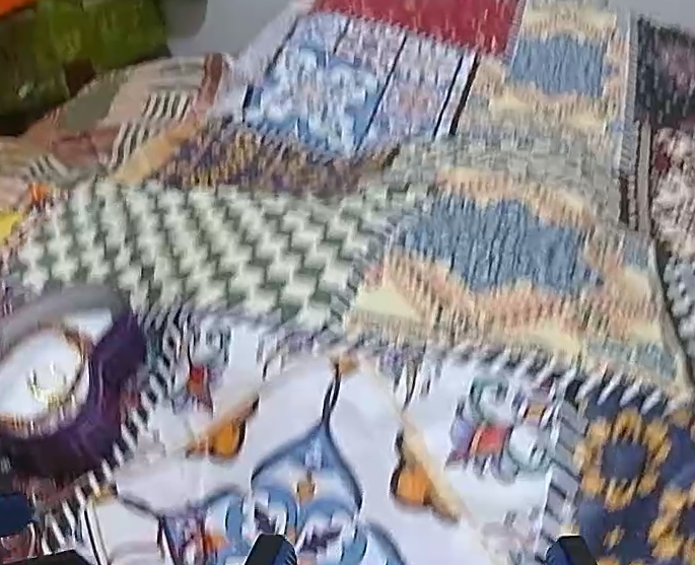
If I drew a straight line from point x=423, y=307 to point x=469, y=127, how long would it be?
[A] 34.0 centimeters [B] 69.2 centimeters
[A] 34.0 centimeters
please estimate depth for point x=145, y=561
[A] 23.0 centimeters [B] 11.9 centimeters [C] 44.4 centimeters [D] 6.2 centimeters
[A] 23.0 centimeters
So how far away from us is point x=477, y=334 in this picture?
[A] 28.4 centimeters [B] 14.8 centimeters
[A] 28.4 centimeters
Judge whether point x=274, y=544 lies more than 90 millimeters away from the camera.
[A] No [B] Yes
[B] Yes
